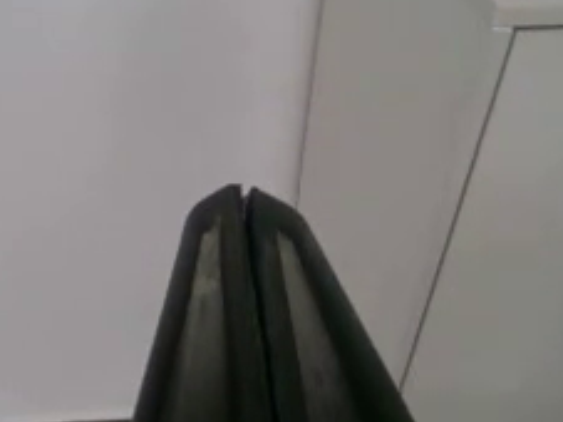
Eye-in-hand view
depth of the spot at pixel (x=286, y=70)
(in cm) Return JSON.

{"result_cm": 64.5}

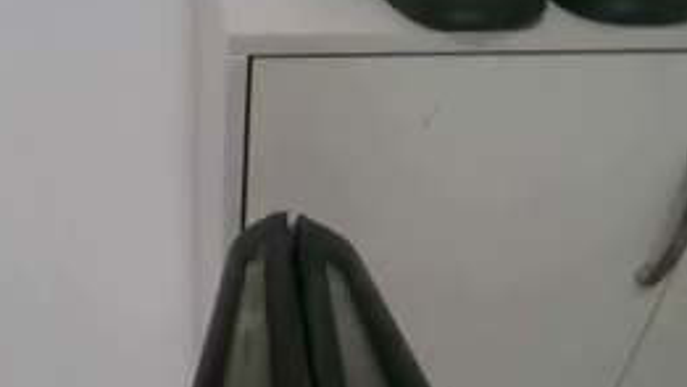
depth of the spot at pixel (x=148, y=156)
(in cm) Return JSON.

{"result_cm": 68.6}

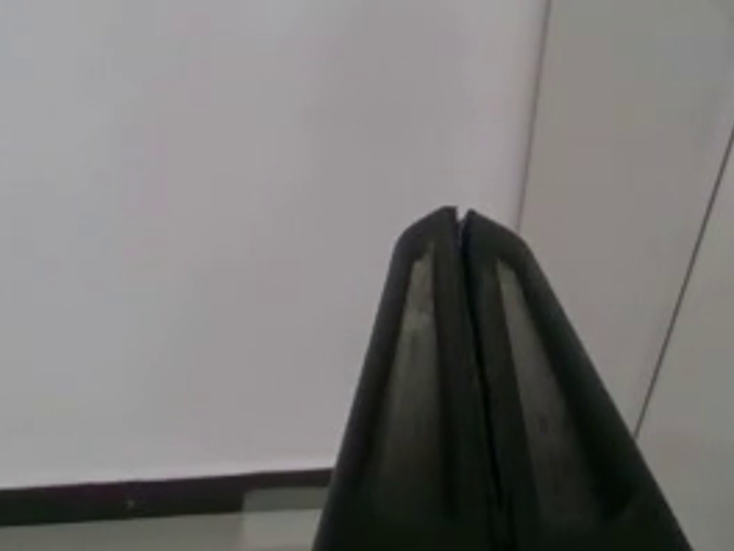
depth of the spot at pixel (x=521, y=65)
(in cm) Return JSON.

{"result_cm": 62.8}

